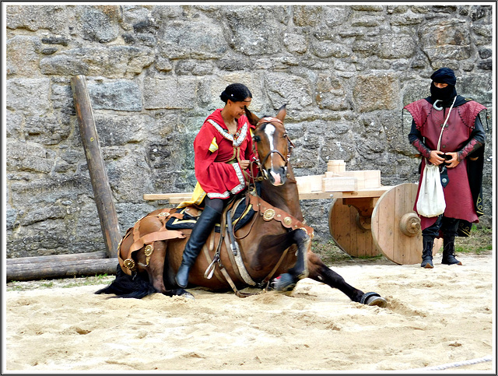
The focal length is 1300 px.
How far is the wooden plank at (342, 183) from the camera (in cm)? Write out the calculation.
Edge pixels: (322, 184), (357, 184)
Actual size ~ 34.1 cm
Apparent size = 357 - 322 = 35 px
Distance from the camera = focal length * actual size / apparent size = 1300 * 34.1 / 35 = 1266.6 cm
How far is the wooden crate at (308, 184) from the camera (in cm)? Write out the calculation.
Edge pixels: (295, 178), (324, 175)
Actual size ~ 29.8 cm
Apparent size = sqrt((324 - 295)**2 + (178 - 175)**2) = 29 px
Distance from the camera = focal length * actual size / apparent size = 1300 * 29.8 / 29 = 1335.9 cm
